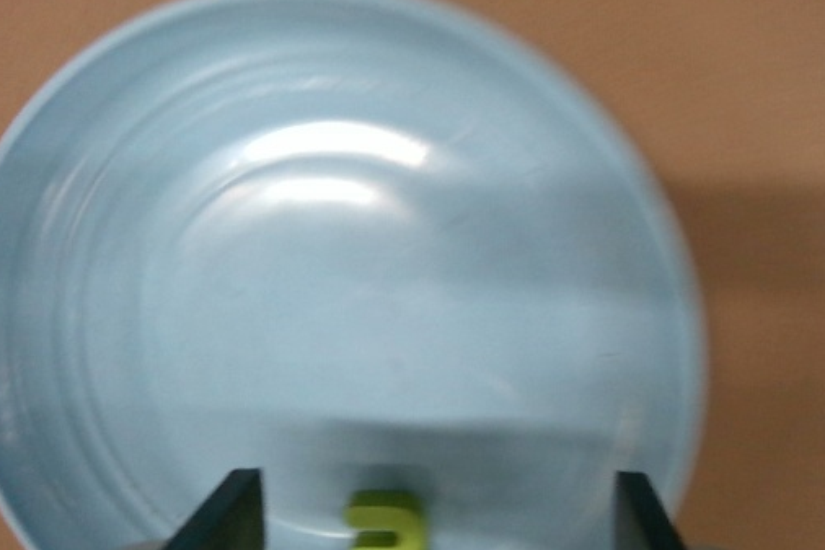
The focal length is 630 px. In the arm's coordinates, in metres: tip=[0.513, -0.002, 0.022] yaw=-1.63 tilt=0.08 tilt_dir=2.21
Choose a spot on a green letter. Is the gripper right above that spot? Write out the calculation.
Green letter: at (387, 531)
Spot straight below the gripper: (448, 468)
Gap right in the image: about -0.019 m
Gap up in the image: about -0.018 m
Image right, in the arm's axes = (cos(yaw), sin(yaw)) = (cos(-1.63), sin(-1.63)) = (-0.059, -0.998)
Image up, in the arm's axes = (-sin(yaw), cos(yaw)) = (0.998, -0.059)
Move = gap right * image right + gap up * image up = -0.019 * (-0.059, -0.998) + (-0.018) * (0.998, -0.059) = (-0.017, 0.020) m
Target = tip + move = (0.513, -0.002) + (-0.017, 0.020) = (0.496, 0.018) m
Length of the move = sqrt((-0.017)^2 + 0.020^2) = 0.026 m
Lined up (within 0.02 m)? 0.026 >= 0.02, so no
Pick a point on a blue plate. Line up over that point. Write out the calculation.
Blue plate: at (147, 283)
Spot straight below the gripper: (448, 468)
Gap right in the image: about -0.088 m
Gap up in the image: about 0.058 m
Image right, in the arm's axes = (cos(yaw), sin(yaw)) = (cos(-1.63), sin(-1.63)) = (-0.059, -0.998)
Image up, in the arm's axes = (-sin(yaw), cos(yaw)) = (0.998, -0.059)
Move = gap right * image right + gap up * image up = -0.088 * (-0.059, -0.998) + 0.058 * (0.998, -0.059) = (0.063, 0.084) m
Target = tip + move = (0.513, -0.002) + (0.063, 0.084) = (0.576, 0.082) m
Length of the move = sqrt(0.063^2 + 0.084^2) = 0.105 m
Lined up to begin with (within 0.02 m)? 0.105 >= 0.02, so no
